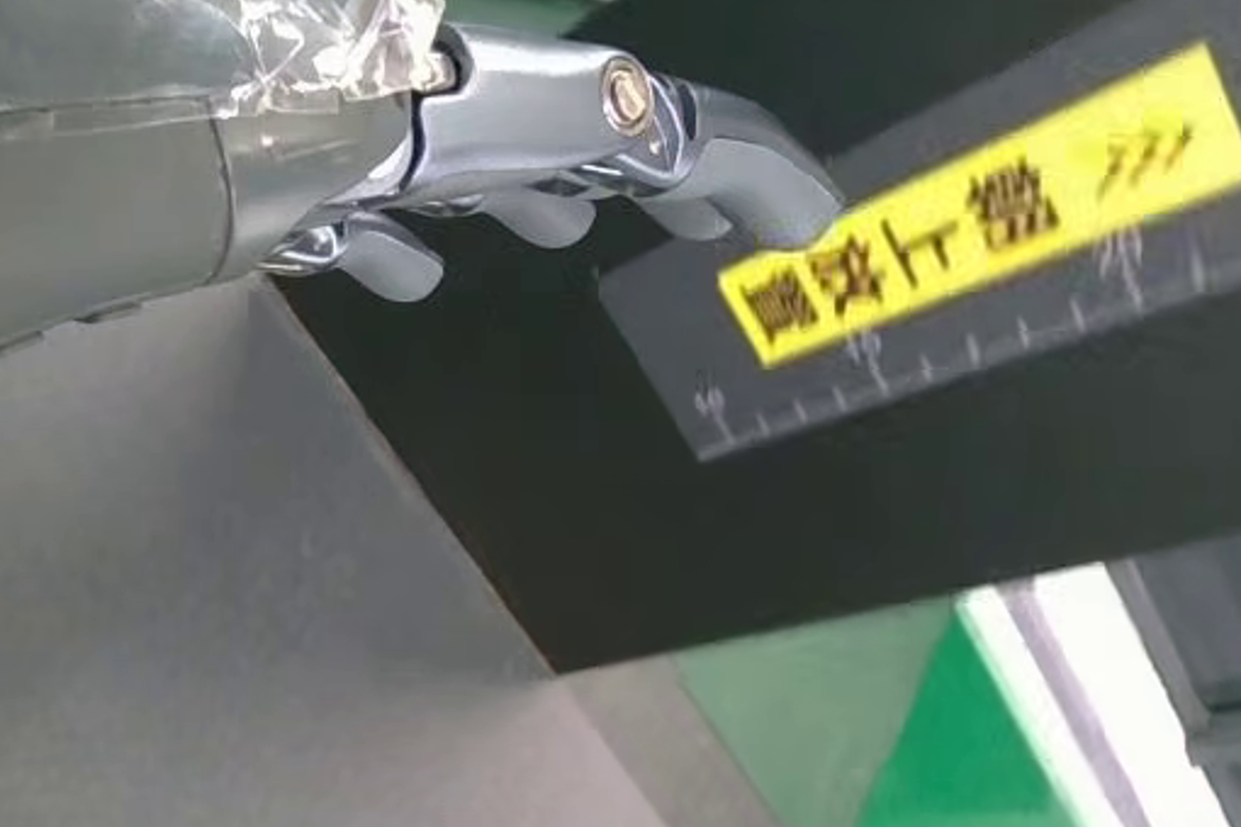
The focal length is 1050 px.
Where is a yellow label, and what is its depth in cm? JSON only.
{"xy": [1130, 156], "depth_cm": 15.1}
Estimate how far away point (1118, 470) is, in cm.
17.6
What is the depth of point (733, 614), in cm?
23.7
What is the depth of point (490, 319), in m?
0.228
